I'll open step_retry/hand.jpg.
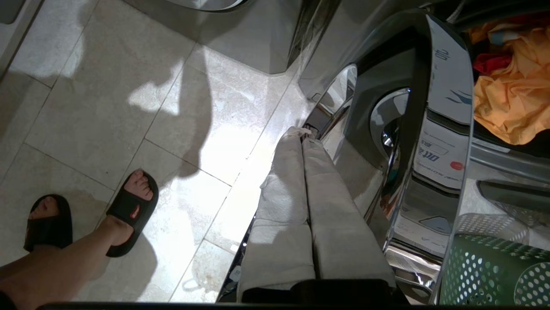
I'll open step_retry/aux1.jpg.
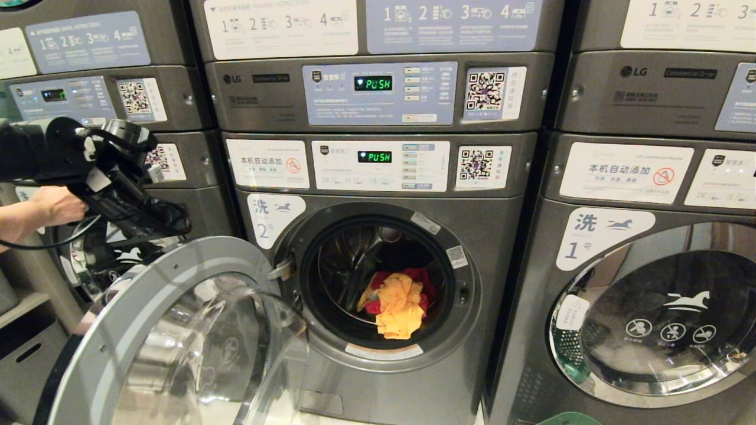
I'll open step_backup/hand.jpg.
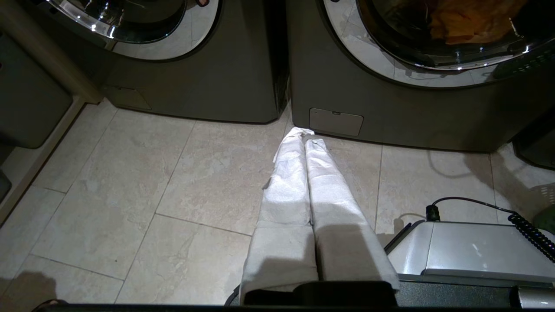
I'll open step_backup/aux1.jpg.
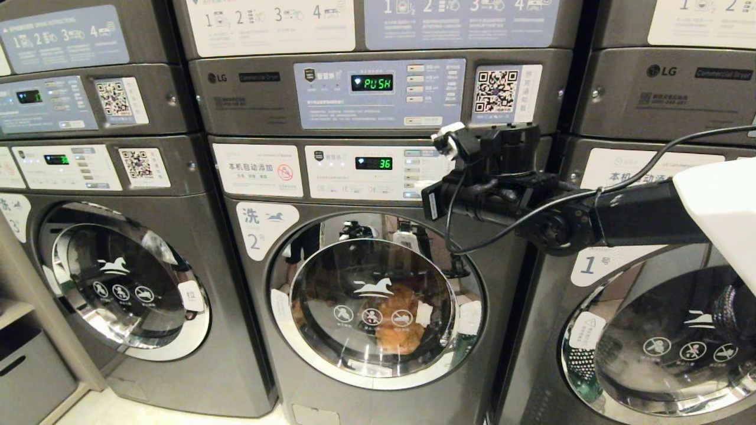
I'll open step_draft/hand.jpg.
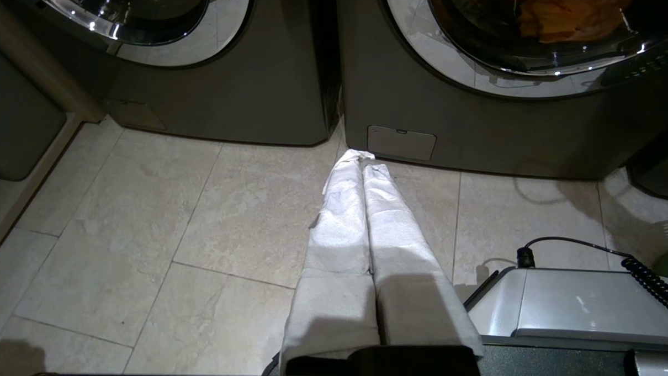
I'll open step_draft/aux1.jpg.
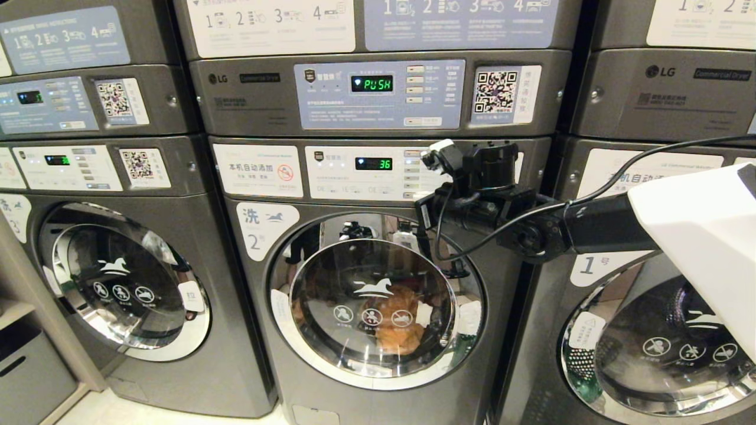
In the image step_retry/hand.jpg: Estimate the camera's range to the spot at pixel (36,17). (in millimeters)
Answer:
Approx. 1164 mm
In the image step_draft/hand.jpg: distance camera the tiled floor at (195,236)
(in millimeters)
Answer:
Approx. 1077 mm
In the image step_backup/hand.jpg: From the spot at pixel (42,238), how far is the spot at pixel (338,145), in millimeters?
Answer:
Approx. 1187 mm
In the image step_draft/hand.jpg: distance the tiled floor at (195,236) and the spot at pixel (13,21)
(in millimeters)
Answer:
Approx. 798 mm
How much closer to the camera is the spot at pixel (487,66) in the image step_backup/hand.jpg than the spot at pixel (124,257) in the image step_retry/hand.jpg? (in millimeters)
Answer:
467 mm
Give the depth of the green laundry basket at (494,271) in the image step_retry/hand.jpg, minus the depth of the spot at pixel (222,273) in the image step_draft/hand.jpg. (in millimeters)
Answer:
-198 mm
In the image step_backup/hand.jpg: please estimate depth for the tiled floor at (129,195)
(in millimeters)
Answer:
Approx. 1118 mm
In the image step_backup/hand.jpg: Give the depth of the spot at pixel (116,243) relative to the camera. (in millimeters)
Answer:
Approx. 1032 mm
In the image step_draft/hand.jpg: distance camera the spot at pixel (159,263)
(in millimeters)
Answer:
Approx. 1050 mm
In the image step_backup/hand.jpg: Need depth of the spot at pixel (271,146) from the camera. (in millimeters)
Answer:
Approx. 1104 mm
